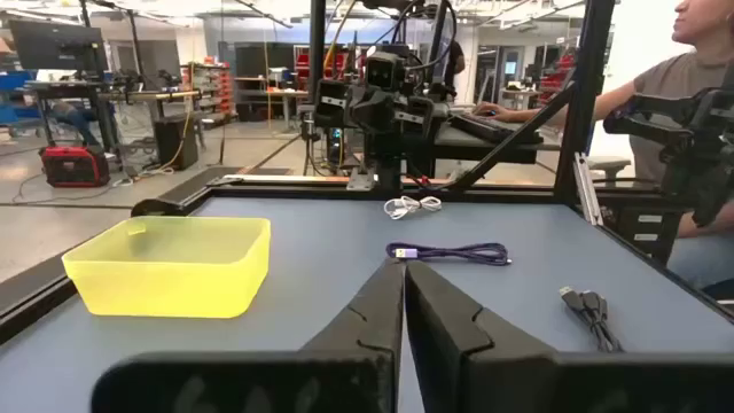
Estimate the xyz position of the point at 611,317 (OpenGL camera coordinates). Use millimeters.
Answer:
(248, -110, -377)

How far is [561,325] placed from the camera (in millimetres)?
365

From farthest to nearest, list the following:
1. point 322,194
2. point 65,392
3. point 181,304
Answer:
point 322,194, point 181,304, point 65,392

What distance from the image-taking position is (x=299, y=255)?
0.486 m

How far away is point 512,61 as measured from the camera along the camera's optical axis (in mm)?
3695

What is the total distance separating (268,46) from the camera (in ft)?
13.997

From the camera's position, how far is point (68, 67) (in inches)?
126.81

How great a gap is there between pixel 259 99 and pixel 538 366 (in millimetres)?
4822

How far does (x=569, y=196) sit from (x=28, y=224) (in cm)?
287.4

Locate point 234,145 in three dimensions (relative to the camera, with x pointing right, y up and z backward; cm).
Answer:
(-137.8, 65.9, -376.2)

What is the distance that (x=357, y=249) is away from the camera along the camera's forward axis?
50.0 centimetres

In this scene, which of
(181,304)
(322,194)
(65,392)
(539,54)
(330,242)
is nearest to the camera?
(65,392)

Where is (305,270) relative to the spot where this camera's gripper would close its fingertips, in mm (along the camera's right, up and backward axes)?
(-88, -54, -341)

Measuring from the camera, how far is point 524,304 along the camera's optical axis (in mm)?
397

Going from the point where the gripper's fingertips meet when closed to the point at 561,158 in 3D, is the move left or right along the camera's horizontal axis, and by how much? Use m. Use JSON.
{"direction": "right", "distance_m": 0.354}

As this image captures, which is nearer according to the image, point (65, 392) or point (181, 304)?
point (65, 392)

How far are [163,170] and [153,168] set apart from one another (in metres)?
0.187

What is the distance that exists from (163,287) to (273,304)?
4.25 inches

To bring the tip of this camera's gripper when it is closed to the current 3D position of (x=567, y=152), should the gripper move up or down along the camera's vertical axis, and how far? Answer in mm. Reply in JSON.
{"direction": "up", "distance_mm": 129}

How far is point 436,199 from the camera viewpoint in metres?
0.675

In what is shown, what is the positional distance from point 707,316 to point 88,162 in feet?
12.088

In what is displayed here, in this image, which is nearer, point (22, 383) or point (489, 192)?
point (22, 383)

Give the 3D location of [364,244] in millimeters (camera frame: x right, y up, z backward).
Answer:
(-8, -48, -510)

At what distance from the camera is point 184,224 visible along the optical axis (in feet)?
1.548

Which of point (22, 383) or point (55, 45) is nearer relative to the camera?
point (22, 383)

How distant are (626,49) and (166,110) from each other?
13.787ft

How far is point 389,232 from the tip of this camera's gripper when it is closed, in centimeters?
43.9
